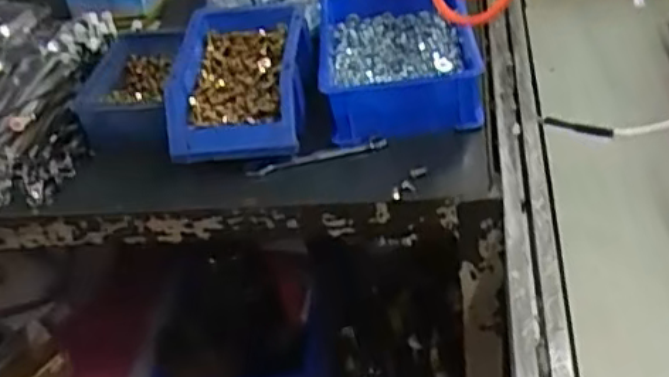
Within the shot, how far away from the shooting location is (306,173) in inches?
29.42

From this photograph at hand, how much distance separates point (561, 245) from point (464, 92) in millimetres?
166

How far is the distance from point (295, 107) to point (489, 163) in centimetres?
19.1

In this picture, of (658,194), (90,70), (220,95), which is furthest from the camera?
(90,70)

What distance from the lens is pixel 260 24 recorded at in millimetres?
826

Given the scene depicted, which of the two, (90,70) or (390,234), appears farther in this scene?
(90,70)

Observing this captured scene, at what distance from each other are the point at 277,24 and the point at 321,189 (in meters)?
0.180

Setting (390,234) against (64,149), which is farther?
(64,149)

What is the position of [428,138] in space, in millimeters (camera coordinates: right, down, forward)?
(86, -46, 730)

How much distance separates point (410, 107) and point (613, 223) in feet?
0.669

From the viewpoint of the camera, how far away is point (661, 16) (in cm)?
84.4

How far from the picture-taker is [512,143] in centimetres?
74.5

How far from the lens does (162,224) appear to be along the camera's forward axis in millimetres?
716

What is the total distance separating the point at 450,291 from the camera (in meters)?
1.064

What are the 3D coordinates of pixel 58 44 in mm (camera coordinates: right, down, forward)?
(-308, -162, 949)

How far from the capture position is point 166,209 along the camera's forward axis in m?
0.705

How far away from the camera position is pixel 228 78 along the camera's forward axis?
31.39 inches

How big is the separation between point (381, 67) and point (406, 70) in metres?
0.026

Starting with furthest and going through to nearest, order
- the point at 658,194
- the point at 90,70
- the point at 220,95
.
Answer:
the point at 90,70 → the point at 220,95 → the point at 658,194

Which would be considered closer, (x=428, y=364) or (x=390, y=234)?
(x=390, y=234)

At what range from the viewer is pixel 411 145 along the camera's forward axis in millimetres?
731

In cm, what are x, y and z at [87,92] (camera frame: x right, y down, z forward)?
(-23.7, -9.3, 81.1)

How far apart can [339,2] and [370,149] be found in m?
0.193
